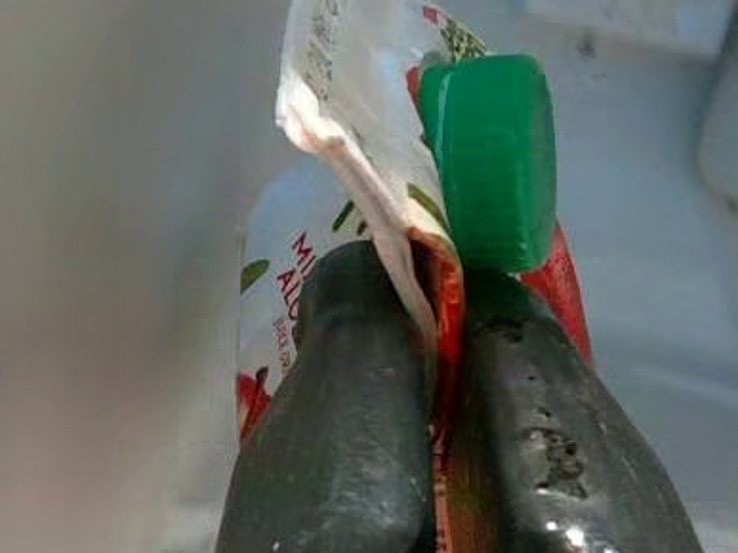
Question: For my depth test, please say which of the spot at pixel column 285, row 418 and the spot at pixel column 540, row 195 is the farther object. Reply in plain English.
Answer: Of the spot at pixel column 285, row 418 and the spot at pixel column 540, row 195, the one farther from the camera is the spot at pixel column 540, row 195.

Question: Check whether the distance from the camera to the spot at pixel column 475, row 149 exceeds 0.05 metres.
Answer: Yes

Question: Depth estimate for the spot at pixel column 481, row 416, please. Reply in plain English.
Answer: Relative to the camera, the spot at pixel column 481, row 416 sits at a depth of 0.069 metres.

